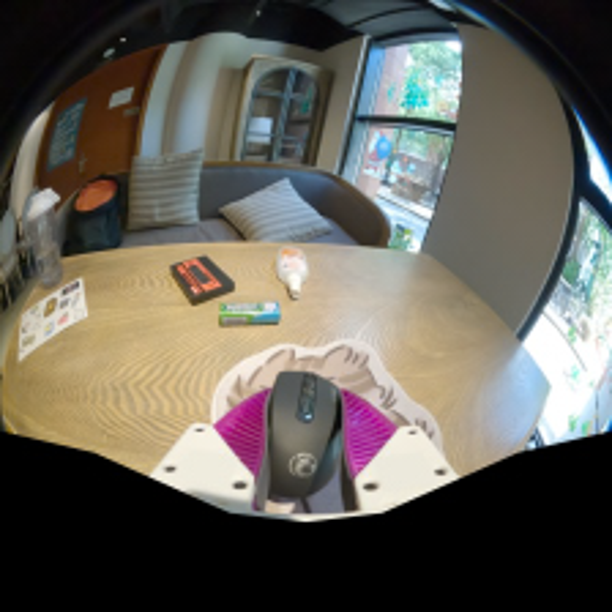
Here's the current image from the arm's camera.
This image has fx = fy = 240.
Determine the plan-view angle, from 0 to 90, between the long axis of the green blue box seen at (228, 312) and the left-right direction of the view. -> About 14°
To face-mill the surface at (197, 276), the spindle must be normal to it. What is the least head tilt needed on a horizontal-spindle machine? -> About 89°
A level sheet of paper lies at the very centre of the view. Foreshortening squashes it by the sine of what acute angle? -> About 37°
